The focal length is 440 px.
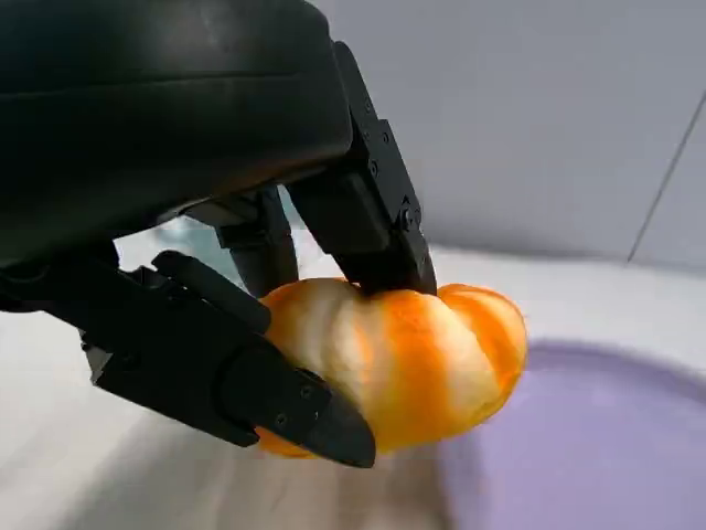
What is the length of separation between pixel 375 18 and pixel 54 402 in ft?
1.02

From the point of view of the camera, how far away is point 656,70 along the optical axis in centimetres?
31.1

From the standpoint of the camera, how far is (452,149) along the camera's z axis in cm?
35.4

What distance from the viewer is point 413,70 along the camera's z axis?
0.33 m

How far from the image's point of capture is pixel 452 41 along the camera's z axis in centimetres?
31.6

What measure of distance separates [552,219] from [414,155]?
133 millimetres

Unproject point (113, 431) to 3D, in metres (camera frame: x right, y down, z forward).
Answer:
(-0.113, 0.076, 0.198)

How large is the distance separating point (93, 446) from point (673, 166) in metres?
0.43

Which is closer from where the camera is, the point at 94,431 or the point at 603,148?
the point at 94,431

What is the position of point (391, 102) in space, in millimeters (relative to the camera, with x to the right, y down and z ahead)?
(25, -130, 340)

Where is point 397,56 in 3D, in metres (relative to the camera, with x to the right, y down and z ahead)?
(0.029, -0.158, 0.324)

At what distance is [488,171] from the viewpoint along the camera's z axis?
360 mm

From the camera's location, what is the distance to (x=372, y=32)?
1.041 feet

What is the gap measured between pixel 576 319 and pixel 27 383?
336mm

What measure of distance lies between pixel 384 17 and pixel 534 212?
0.20 m

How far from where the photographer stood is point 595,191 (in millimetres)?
359

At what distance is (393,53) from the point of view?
323 mm

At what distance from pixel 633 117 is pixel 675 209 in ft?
0.30

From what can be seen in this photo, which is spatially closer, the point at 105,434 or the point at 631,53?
the point at 105,434

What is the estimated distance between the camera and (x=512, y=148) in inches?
13.73

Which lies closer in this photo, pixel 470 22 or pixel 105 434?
pixel 105 434
